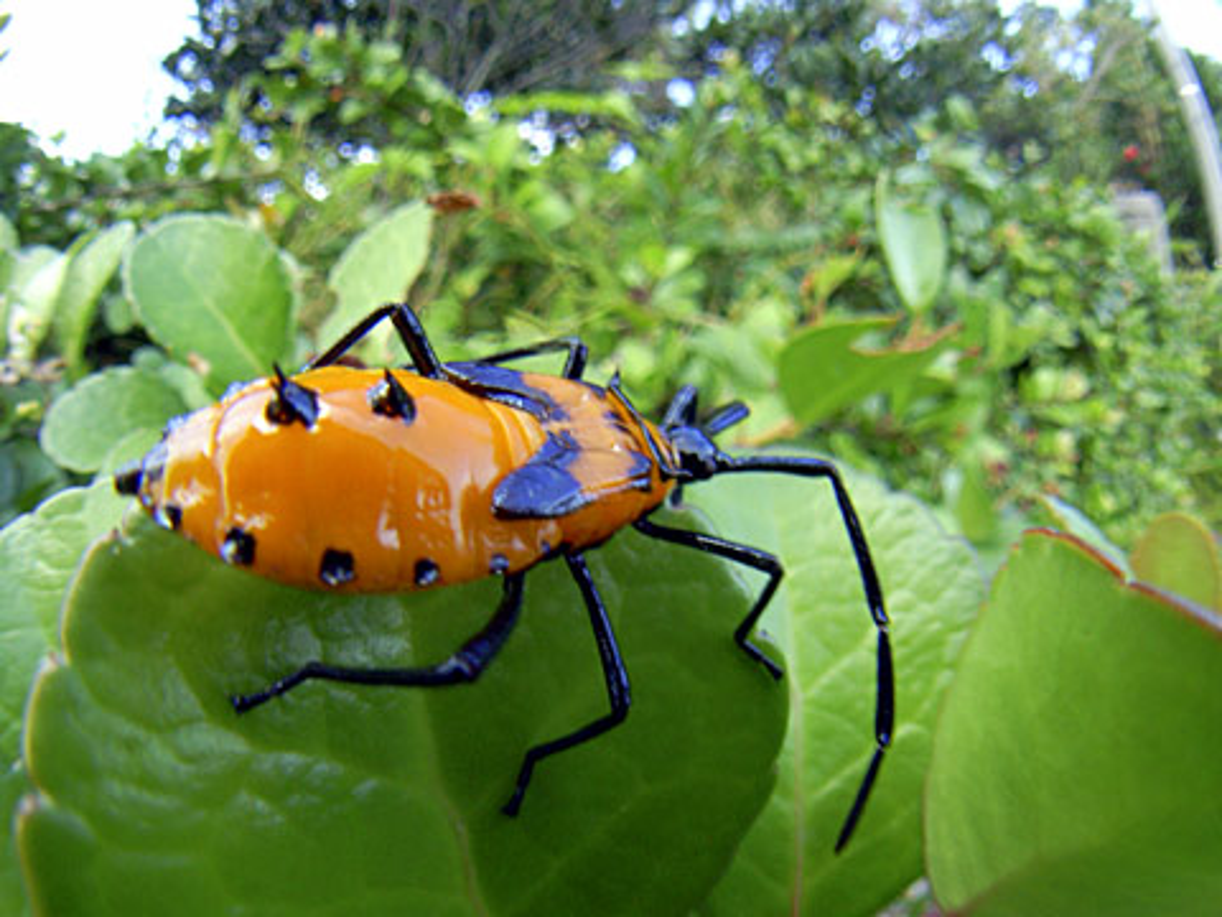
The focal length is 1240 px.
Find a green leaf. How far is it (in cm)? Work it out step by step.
Location: (849, 365)
Endpoints: (780, 380), (948, 342)
Span in the image = √((948 - 780)² + (380 - 342)²) = 172 px
Actual span ≈ 2.0 cm
Depth = focal length × actual span / span in the image = 1240 × 2.0 / 172 = 14.4 cm
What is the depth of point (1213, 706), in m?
0.05
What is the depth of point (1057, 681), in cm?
5.8
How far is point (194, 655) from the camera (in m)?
0.06
